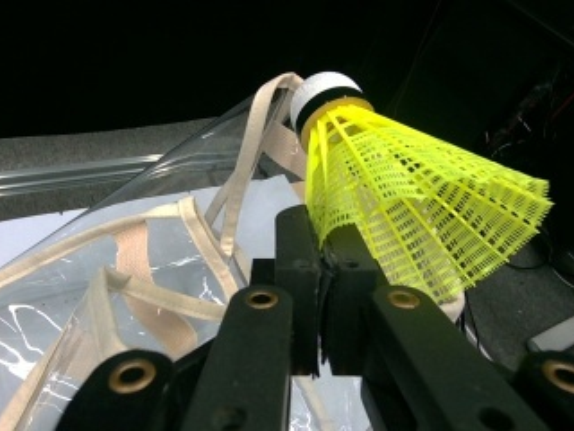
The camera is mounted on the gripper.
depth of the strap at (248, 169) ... 26.8 cm
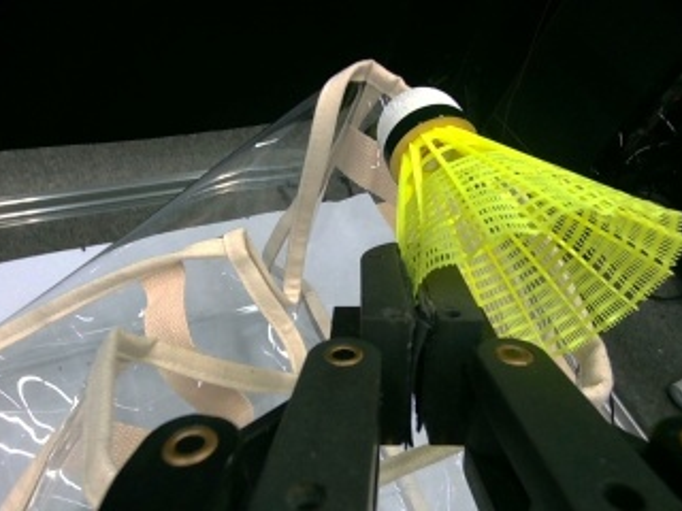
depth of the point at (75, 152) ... 129.7 cm
